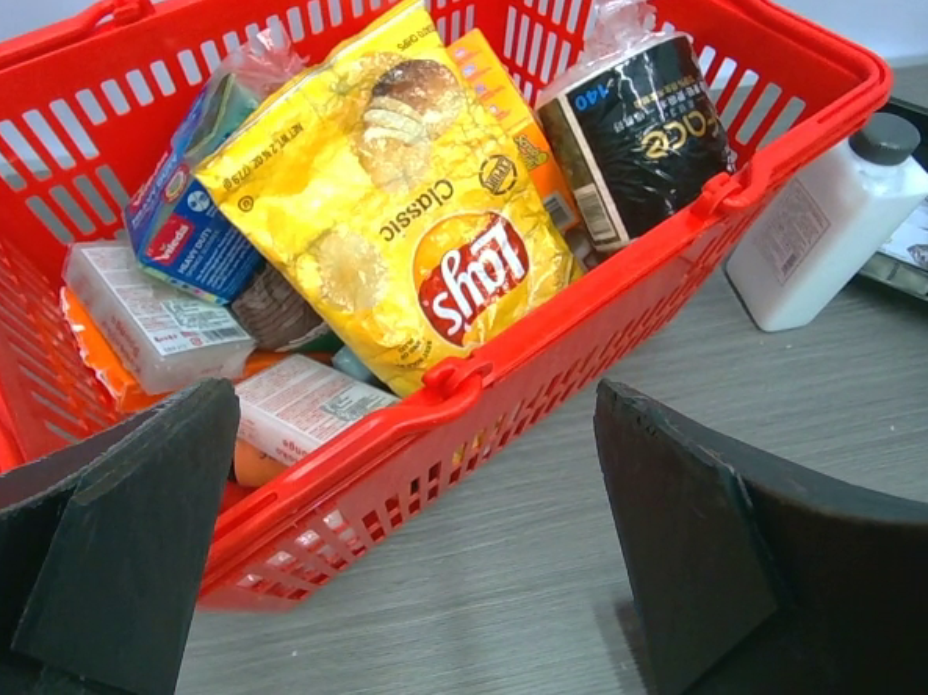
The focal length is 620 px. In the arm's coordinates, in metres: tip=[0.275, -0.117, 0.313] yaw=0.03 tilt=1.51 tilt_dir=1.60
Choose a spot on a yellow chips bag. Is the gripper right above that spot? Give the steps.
Yellow chips bag: at (373, 179)
Going straight down, the gripper lands at: (420, 627)
Offset right in the image ≈ -0.026 m
Offset up in the image ≈ 0.207 m
Image right, in the arm's axes = (cos(yaw), sin(yaw)) = (cos(0.03), sin(0.03)) = (1.000, 0.030)
Image up, in the arm's axes = (-sin(yaw), cos(yaw)) = (-0.030, 1.000)
Move = offset right · image right + offset up · image up = -0.026 · (1.000, 0.030) + 0.207 · (-0.030, 1.000) = (-0.032, 0.206) m
New position = tip + move = (0.275, -0.117) + (-0.032, 0.206) = (0.243, 0.089) m
Length of the move = √((-0.032)² + 0.206²) = 0.208 m
Lined up (within 0.02 m)? 0.208 ≥ 0.02, so no
